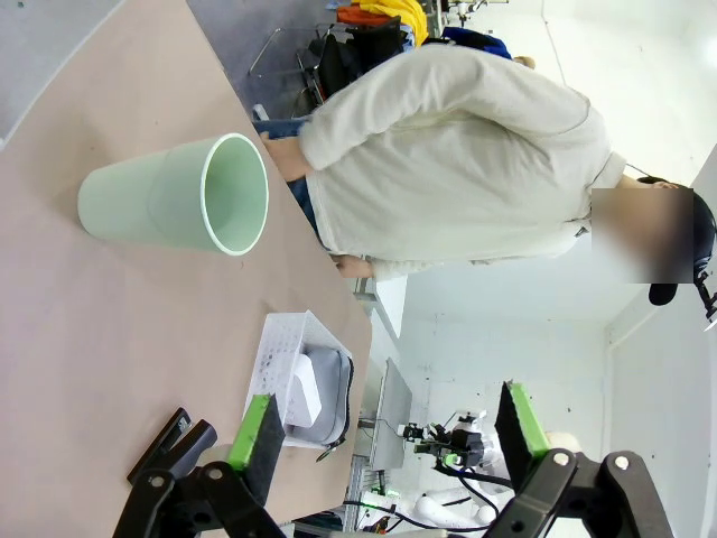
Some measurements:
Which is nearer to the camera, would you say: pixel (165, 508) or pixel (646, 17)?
pixel (165, 508)

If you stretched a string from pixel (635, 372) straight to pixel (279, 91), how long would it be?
3.36 meters

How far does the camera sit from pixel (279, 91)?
2.19 meters

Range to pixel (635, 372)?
2.77 meters

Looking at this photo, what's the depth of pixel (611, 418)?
3.19 meters

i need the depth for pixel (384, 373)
2.10 meters

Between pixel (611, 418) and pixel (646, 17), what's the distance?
4.30 meters

